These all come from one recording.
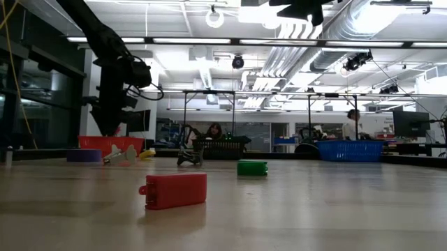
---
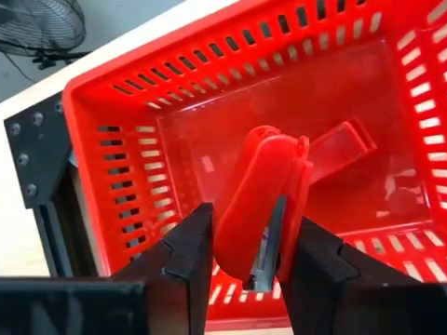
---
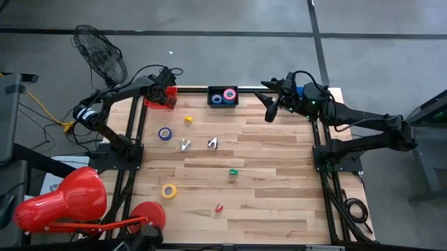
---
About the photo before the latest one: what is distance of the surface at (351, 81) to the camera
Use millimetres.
Roughly 146 mm.
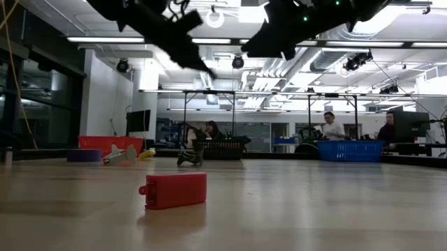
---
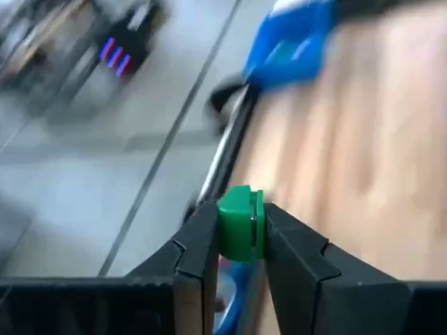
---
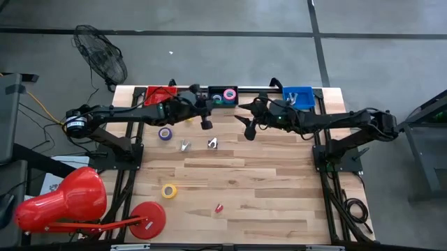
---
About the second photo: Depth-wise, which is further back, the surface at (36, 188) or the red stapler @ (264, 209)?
The surface at (36, 188).
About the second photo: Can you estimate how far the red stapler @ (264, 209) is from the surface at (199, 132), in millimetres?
Roughly 100 mm.
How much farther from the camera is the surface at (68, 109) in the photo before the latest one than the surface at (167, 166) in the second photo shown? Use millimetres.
3374 mm.
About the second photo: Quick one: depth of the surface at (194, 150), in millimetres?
Roughly 173 mm.
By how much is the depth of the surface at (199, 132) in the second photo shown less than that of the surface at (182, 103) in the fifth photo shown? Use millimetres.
2298 mm.
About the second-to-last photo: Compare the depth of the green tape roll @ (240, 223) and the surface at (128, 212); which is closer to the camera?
The green tape roll @ (240, 223).
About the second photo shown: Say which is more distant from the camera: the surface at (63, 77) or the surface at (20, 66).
The surface at (20, 66).
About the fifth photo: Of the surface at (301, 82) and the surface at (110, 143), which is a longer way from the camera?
The surface at (110, 143).
